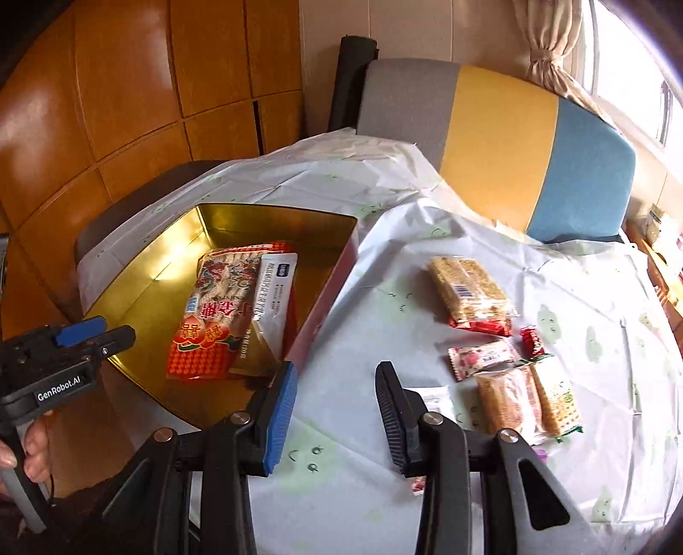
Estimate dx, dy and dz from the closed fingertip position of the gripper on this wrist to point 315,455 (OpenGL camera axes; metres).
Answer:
(-0.017, -0.086, -0.049)

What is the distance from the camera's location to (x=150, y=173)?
716mm

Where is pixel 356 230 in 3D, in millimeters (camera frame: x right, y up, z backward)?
(24, 78, -293)

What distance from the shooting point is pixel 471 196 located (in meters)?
0.79

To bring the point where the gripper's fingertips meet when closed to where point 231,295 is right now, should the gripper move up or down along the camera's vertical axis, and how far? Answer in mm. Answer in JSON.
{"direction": "up", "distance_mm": 40}

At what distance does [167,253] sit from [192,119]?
81.8cm

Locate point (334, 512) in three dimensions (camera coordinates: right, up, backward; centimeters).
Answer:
(-0.1, -15.9, -14.8)

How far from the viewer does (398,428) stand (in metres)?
0.07

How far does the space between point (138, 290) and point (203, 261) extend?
115mm

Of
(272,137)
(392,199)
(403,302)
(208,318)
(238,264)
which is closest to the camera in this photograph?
(208,318)

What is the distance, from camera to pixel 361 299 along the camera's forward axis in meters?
0.29

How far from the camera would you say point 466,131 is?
0.69 metres

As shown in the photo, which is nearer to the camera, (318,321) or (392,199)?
(318,321)

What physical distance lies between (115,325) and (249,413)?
33.0 centimetres

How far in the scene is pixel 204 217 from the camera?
0.39m

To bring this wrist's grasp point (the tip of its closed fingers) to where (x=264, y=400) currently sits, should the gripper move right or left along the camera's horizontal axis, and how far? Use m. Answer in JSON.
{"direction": "left", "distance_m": 0.026}

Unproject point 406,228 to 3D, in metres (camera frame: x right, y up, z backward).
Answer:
(0.107, 0.106, -0.379)

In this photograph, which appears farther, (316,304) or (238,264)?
(238,264)

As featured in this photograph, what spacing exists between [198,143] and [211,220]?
76.3 cm

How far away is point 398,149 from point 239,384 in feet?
2.58

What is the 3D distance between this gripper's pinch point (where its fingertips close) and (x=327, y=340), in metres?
0.12

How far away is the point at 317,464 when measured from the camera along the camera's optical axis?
0.17m

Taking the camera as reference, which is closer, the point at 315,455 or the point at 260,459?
the point at 260,459

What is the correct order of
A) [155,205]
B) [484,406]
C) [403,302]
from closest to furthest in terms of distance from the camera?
[484,406] → [403,302] → [155,205]

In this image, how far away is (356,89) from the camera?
2.820ft

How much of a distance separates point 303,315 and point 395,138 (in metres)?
0.88

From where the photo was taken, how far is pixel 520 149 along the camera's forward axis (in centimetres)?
60.3
